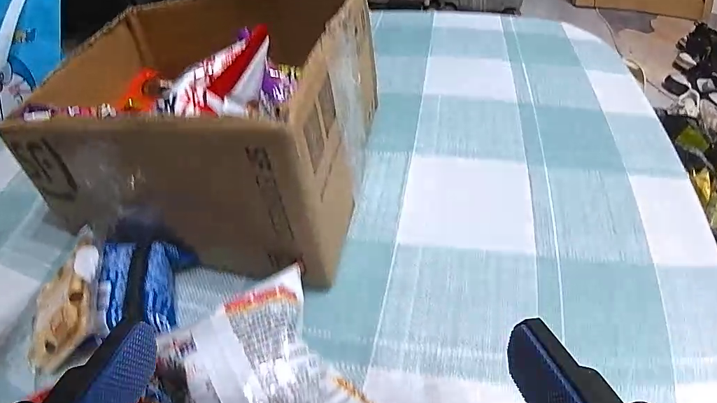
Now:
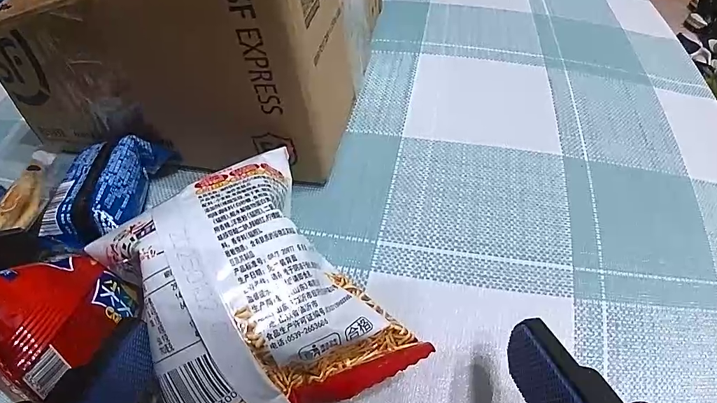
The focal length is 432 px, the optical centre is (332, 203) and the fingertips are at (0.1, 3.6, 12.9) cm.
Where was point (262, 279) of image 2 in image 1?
[281, 388]
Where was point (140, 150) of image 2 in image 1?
[169, 254]
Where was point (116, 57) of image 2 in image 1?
[145, 178]
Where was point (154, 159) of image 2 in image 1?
[180, 259]
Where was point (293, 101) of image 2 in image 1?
[303, 230]
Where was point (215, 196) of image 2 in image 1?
[243, 320]
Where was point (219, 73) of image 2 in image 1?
[239, 203]
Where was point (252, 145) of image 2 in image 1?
[267, 257]
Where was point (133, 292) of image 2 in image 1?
[174, 387]
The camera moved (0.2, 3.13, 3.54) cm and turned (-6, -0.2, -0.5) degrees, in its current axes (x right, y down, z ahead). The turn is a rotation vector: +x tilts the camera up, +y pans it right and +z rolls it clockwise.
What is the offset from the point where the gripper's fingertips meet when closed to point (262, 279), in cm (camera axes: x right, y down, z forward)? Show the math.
Same point in image 1: (281, 388)
Lens distortion: too large to triangulate
Depth ≈ 12.1 cm
Right of the camera = (x - centre x) × depth / focal length = (262 - 332) × 12.1 / 432 = -2.0 cm
Down from the camera = (y - centre y) × depth / focal length = (279 - 203) × 12.1 / 432 = 2.1 cm
From the fingertips = (right, down, depth) - fingertips = (-2.0, 2.1, 12.1) - (0.1, 3.6, 12.9) = (-2.1, -1.5, -0.8) cm
If I closed now, would that point be between the fingertips? maybe
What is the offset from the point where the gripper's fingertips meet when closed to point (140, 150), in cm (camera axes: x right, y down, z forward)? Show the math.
Same point in image 1: (169, 254)
Lens distortion: too large to triangulate
Depth ≈ 20.1 cm
Right of the camera ≈ -9.7 cm
Down from the camera ≈ -2.7 cm
From the fingertips = (right, down, depth) - fingertips = (-9.7, -2.7, 20.1) - (0.1, 3.6, 12.9) = (-9.8, -6.3, 7.2) cm
If I closed now, would that point be between the fingertips? no
